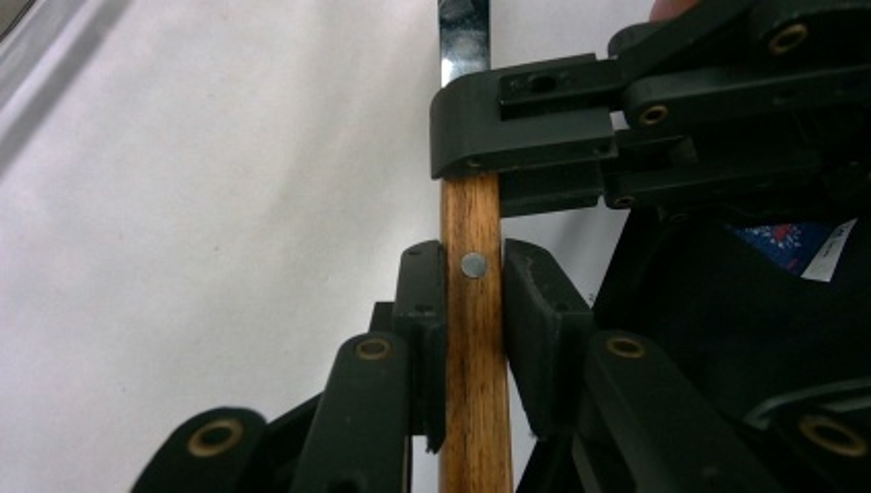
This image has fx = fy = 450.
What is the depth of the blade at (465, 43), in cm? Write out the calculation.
Actual size ≈ 1.1 cm
Edges: (440, 43), (489, 43)
Size in the image = 489 - 440 = 49 px
Depth = focal length * actual size / size in the image = 450 * 1.1 / 49 = 10.1 cm
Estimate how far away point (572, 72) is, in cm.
9.6
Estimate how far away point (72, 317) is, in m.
0.154
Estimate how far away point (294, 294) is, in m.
0.168
